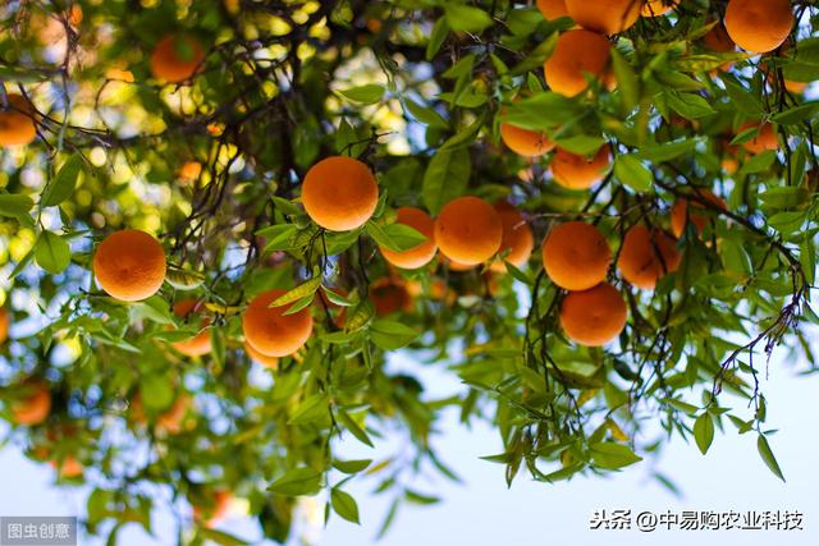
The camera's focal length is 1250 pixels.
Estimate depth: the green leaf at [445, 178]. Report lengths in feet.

approx. 4.5 feet

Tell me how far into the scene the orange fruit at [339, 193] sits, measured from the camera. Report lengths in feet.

approx. 3.8 feet

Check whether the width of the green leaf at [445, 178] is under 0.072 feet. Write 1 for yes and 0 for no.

0

